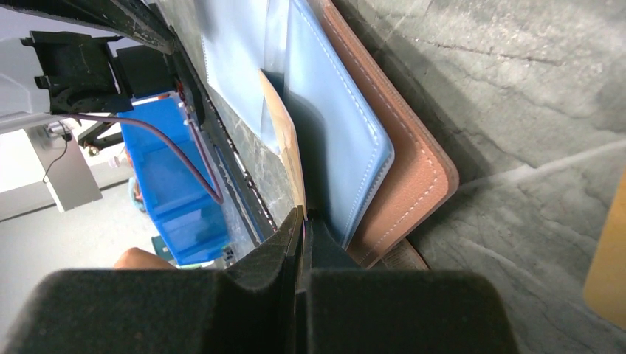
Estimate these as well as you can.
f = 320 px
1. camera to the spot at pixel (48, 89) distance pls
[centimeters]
Maybe 32.9cm.
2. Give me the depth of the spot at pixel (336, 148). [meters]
It's roughly 0.104m from the lens.
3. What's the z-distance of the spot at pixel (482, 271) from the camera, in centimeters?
Roughly 7.8cm.
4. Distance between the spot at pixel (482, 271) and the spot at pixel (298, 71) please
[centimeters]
Just about 8.4cm.
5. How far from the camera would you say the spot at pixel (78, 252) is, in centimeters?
I'd say 265.3cm.
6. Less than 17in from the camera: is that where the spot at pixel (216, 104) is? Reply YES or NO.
YES
